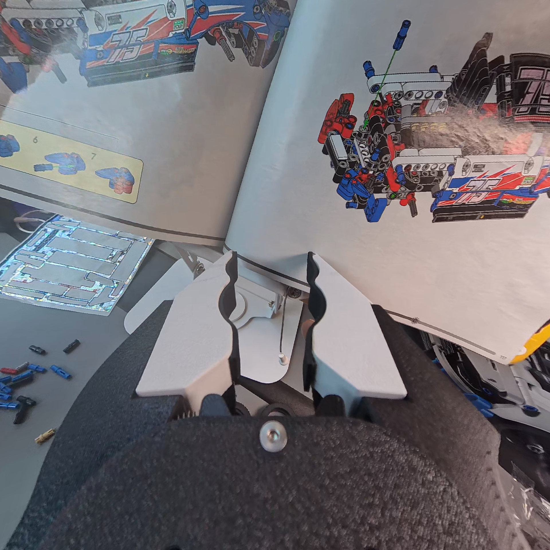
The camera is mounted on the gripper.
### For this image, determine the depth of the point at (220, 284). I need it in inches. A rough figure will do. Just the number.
4

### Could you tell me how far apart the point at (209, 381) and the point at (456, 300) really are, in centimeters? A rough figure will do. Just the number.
15

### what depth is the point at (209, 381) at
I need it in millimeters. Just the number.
66

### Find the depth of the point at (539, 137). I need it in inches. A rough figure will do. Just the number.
4

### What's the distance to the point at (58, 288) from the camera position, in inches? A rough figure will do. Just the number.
12

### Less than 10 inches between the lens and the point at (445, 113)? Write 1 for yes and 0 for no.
1

